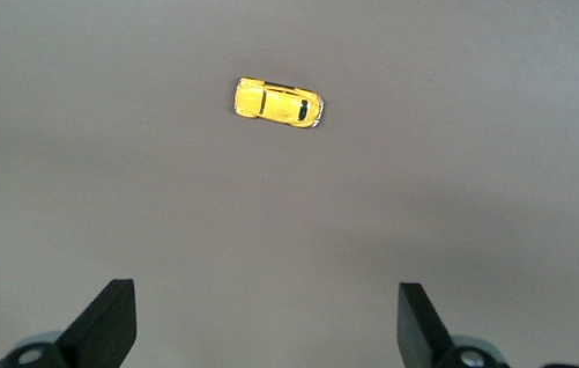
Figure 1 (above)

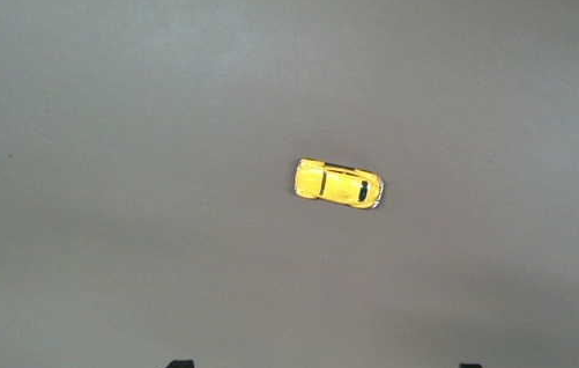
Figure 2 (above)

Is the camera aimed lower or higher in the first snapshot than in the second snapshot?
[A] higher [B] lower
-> B
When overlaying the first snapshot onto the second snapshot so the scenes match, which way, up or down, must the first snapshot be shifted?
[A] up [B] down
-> B
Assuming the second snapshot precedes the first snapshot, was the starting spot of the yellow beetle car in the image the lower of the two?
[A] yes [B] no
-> A
